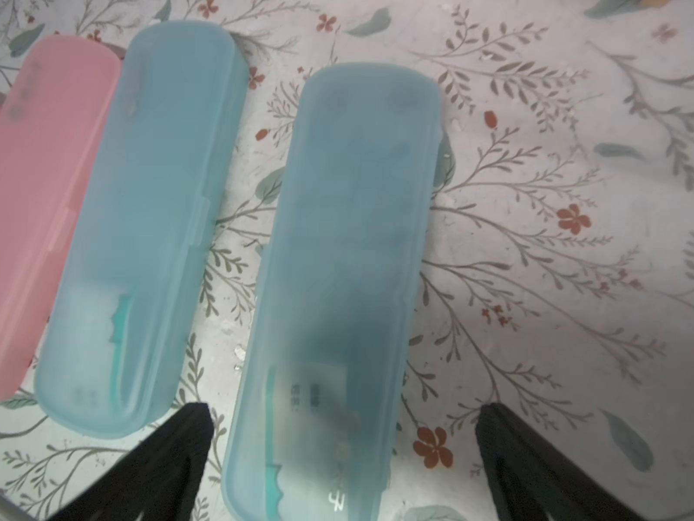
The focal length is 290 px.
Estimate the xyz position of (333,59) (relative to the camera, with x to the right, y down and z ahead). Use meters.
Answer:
(-0.008, -0.115, 0.178)

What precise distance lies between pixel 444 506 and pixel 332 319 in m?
0.10

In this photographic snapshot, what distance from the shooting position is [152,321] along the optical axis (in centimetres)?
15.1

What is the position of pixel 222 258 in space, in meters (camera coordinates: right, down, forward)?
(-0.074, -0.001, 0.172)

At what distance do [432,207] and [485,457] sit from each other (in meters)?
0.11

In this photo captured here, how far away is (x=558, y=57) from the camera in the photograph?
159 mm

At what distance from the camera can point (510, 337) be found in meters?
0.14

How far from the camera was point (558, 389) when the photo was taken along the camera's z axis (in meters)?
0.14

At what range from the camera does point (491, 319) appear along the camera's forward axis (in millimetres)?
146

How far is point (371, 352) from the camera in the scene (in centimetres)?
13.6

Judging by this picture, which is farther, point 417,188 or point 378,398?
point 417,188

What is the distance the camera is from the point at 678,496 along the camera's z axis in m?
0.13

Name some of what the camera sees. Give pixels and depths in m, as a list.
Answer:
- teal case [350, 252]: 0.154 m

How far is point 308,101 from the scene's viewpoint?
0.17m

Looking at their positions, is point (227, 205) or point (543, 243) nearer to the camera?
point (543, 243)

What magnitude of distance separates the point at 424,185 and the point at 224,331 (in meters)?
0.13

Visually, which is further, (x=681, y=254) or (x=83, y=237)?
(x=83, y=237)

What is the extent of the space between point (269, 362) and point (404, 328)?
0.07 metres
